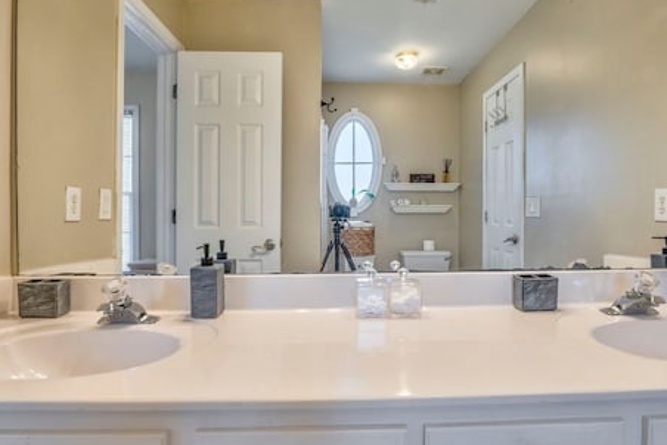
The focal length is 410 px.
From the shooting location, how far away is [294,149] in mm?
1294

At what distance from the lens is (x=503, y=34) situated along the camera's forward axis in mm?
1269

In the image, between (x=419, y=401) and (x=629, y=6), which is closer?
(x=419, y=401)

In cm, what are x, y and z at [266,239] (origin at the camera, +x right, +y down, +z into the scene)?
(-20, 5, 127)

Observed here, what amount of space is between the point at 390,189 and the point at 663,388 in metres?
0.87

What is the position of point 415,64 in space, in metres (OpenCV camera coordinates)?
(0.27, -0.52, 1.33)

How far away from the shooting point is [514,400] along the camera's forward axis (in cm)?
61

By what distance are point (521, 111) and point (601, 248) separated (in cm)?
50

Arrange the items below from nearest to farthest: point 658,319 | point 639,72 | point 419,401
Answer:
point 419,401 → point 658,319 → point 639,72

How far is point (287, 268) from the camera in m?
1.23

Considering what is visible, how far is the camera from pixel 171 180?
4.25ft

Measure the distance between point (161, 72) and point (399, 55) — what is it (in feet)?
2.42

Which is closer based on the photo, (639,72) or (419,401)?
(419,401)

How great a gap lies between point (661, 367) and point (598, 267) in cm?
57

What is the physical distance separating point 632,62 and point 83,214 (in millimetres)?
1723

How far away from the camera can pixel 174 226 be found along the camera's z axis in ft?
4.21

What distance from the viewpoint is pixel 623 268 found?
3.85 ft

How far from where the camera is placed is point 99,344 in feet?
3.43

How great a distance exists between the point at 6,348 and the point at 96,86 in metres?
0.74

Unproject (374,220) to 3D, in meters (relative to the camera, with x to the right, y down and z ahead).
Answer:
(0.13, -0.01, 1.31)

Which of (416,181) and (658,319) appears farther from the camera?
(416,181)

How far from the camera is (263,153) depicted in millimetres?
1291

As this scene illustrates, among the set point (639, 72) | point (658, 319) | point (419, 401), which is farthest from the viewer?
point (639, 72)
